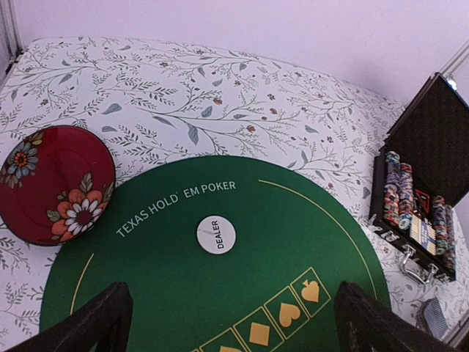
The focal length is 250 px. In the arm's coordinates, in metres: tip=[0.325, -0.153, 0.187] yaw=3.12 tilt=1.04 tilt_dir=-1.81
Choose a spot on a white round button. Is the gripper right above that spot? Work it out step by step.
White round button: at (215, 231)
Going straight down, the gripper lands at: (177, 305)
Offset right in the image ≈ 0.040 m
Offset up in the image ≈ 0.090 m
Image right, in the arm's axes = (cos(yaw), sin(yaw)) = (cos(3.12), sin(3.12)) = (-1.000, 0.022)
Image up, in the arm's axes = (-sin(yaw), cos(yaw)) = (-0.022, -1.000)
Move = offset right × image right + offset up × image up = 0.040 × (-1.000, 0.022) + 0.090 × (-0.022, -1.000) = (-0.042, -0.089) m
Target = tip + move = (0.325, -0.153) + (-0.042, -0.089) = (0.283, -0.242) m
Length of the move = √((-0.042)² + (-0.089)²) = 0.098 m
Lined up (within 0.02 m)? 0.098 ≥ 0.02, so no
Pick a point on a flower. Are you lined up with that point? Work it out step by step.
Flower: at (82, 209)
Going straight down, the gripper lands at: (177, 305)
Offset right in the image ≈ -0.119 m
Offset up in the image ≈ 0.089 m
Image right, in the arm's axes = (cos(yaw), sin(yaw)) = (cos(3.12), sin(3.12)) = (-1.000, 0.022)
Image up, in the arm's axes = (-sin(yaw), cos(yaw)) = (-0.022, -1.000)
Move = offset right × image right + offset up × image up = -0.119 × (-1.000, 0.022) + 0.089 × (-0.022, -1.000) = (0.117, -0.092) m
Target = tip + move = (0.325, -0.153) + (0.117, -0.092) = (0.442, -0.245) m
Length of the move = √(0.117² + (-0.092)²) = 0.149 m
Lined up (within 0.02 m)? 0.149 ≥ 0.02, so no
